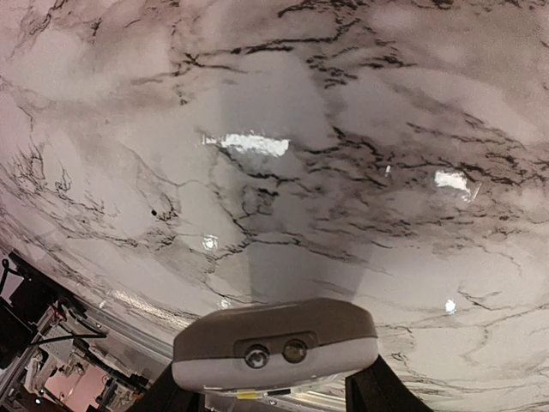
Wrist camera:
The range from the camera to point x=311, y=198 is 10 cm.
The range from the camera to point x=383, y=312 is 12 cm.
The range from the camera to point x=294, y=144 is 9 cm.
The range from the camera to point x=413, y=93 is 6 cm.
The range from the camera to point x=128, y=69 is 9 cm.
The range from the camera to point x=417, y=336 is 13 cm.
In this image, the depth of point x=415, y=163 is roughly 8 cm.
